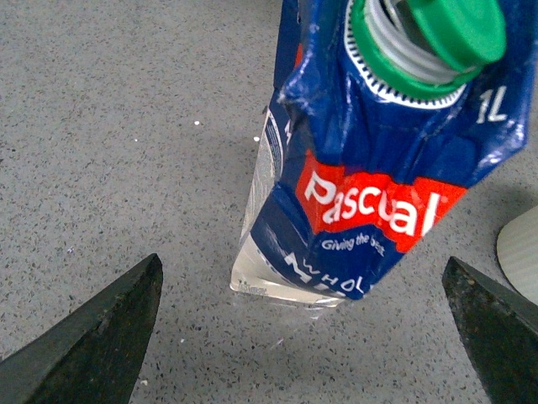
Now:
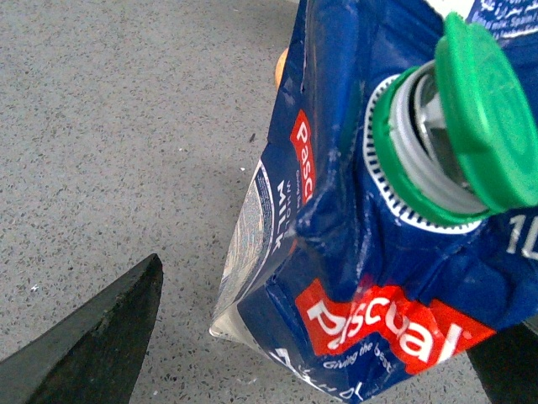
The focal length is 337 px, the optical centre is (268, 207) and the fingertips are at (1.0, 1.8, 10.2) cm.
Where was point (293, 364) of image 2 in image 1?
[299, 263]
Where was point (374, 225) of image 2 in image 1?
[356, 103]
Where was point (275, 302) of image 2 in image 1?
[280, 205]
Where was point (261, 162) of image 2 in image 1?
[268, 111]
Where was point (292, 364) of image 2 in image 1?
[298, 266]
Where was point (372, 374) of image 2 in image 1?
[370, 264]
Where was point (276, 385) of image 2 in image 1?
[294, 334]
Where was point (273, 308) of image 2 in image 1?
[279, 211]
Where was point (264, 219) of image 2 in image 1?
[274, 165]
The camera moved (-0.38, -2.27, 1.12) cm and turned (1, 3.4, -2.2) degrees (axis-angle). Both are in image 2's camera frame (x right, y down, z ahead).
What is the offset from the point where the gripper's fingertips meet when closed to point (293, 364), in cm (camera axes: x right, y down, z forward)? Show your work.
In image 1: (299, 263)
Lens distortion: small
With the camera's turn undone = (299, 263) rotated by (-1, -3.4, 2.2) degrees = (277, 270)
Disparity in y = 270 - 364 = -94 px
Pixels from centre = 270 - 207 = 63 px
Depth = (focal length × move down - pixels from centre × move ahead) / disparity = (337 × (-2.27) - 63 × 1.12) / (-94) = (-764.99 - 70.56) / (-94) = -835.55 / (-94) = 8.9 cm
Right of the camera = (x - centre x) × depth / focal length = (293 - 268) × 8.9 / 337 = 0.7 cm
Down from the camera = (y - centre y) × depth / focal length = (364 - 207) × 8.9 / 337 = 4.1 cm
Offset = (right, down, depth) - fingertips = (0.7, 4.1, 8.9) - (1.0, 1.8, 10.2) = (-0.3, 2.3, -1.3) cm
Would closing now pinch that exact spot? maybe
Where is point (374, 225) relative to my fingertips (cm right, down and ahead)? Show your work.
In image 1: (356, 103)
Lens distortion: small
With the camera's turn undone = (356, 103) rotated by (-1, -3.4, 2.2) degrees = (338, 114)
Disparity in y = 114 - 225 = -111 px
Pixels from centre = 114 - 207 = -93 px
Depth = (focal length × move down - pixels from centre × move ahead) / disparity = (337 × (-2.27) - (-93) × 1.12) / (-111) = (-764.99 - (-104.16)) / (-111) = -660.83 / (-111) = 6.0 cm
Right of the camera = (x - centre x) × depth / focal length = (374 - 268) × 6.0 / 337 = 1.9 cm
Down from the camera = (y - centre y) × depth / focal length = (225 - 207) × 6.0 / 337 = 0.3 cm
Offset = (right, down, depth) - fingertips = (1.9, 0.3, 6.0) - (1.0, 1.8, 10.2) = (0.9, -1.5, -4.2) cm
Would closing now pinch that exact spot? no
